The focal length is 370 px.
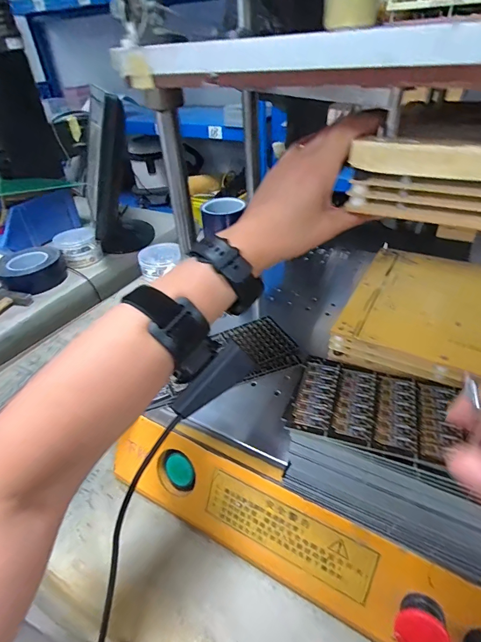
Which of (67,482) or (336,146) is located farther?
(336,146)

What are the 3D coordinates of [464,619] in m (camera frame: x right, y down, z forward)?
(0.163, 0.216, 0.265)

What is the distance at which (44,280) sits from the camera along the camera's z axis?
0.827m

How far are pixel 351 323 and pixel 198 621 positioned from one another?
30.1 cm

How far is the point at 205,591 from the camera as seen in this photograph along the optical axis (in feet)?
1.106

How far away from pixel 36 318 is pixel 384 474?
0.701 m

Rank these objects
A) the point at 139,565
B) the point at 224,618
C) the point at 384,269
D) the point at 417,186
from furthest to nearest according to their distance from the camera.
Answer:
the point at 384,269, the point at 139,565, the point at 224,618, the point at 417,186

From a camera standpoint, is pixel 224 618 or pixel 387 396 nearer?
pixel 387 396

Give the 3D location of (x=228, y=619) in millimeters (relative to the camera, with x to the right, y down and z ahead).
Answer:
(-10, 259, 318)

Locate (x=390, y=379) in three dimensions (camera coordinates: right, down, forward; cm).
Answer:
(12.5, 4.9, 30.4)

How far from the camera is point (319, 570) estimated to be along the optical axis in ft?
1.028

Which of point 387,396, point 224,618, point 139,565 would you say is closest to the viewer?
point 387,396

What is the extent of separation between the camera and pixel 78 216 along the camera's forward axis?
3.700 feet

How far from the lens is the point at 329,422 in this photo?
0.894 ft

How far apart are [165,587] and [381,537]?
205 mm

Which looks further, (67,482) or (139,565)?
(139,565)

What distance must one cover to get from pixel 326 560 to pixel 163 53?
40.6 cm

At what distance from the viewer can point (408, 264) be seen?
44.6 centimetres

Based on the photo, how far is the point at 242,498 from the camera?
0.343 metres

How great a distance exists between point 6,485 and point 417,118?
0.386m

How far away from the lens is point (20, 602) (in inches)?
7.81

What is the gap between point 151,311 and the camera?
249 millimetres

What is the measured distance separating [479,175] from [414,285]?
19.0 cm
